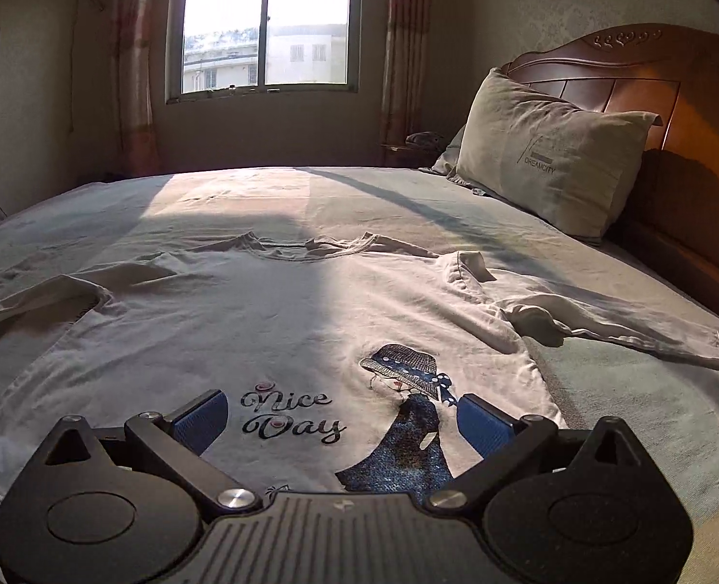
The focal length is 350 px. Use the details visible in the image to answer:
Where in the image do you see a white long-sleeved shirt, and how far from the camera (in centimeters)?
(269,318), 33.9 centimeters

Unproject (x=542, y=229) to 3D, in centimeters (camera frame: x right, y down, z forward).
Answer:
(40.7, -14.3, 71.6)

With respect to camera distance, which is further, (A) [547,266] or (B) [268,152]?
(B) [268,152]

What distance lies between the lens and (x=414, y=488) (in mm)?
182

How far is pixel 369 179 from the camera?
1.16m

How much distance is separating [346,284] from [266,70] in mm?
2528

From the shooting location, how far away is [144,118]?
1.98 m

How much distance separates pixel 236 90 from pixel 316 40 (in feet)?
2.28

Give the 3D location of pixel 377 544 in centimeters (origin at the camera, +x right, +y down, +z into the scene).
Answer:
(0.3, 3.9, 4.6)

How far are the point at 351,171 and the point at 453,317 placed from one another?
1.15 meters

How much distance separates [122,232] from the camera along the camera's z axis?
0.58 meters

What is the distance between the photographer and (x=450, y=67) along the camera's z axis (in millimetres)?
2125

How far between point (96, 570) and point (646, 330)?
492mm

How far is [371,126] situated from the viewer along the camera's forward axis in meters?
2.36

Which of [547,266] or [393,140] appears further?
[393,140]

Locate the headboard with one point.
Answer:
[645, 77]

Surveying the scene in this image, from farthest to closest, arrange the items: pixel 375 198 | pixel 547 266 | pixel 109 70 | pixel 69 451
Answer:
1. pixel 109 70
2. pixel 375 198
3. pixel 547 266
4. pixel 69 451

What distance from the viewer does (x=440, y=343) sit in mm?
313

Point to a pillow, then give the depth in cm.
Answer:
(549,159), 72.1 cm

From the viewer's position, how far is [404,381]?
0.26m
